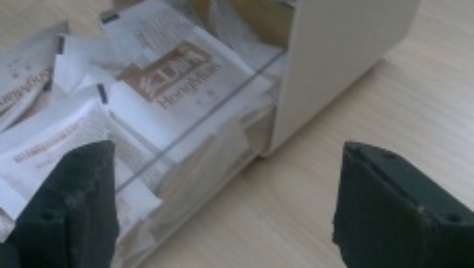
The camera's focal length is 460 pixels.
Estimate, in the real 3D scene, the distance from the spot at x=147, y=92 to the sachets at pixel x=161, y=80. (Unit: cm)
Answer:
About 1.0 cm.
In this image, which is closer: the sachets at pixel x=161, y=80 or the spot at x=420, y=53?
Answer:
The sachets at pixel x=161, y=80.
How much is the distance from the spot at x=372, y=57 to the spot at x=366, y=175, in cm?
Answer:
About 21.2 cm.
